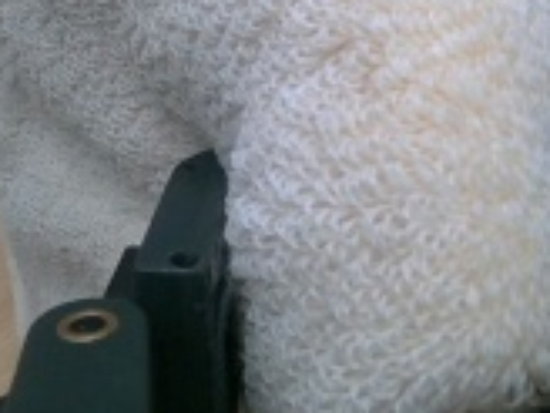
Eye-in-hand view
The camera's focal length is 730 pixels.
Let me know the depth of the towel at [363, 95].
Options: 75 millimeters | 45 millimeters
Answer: 75 millimeters
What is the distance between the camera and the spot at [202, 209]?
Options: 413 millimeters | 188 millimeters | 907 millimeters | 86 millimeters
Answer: 86 millimeters
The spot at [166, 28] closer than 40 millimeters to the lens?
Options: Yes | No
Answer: No
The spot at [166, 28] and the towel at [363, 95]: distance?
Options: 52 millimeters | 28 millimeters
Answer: 28 millimeters
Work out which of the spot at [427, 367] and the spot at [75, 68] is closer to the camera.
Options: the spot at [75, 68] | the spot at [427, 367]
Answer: the spot at [427, 367]
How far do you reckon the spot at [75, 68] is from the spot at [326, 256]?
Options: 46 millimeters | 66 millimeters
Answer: 46 millimeters
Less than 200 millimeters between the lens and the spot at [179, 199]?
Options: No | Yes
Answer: Yes
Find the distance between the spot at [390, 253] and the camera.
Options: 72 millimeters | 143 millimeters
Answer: 72 millimeters
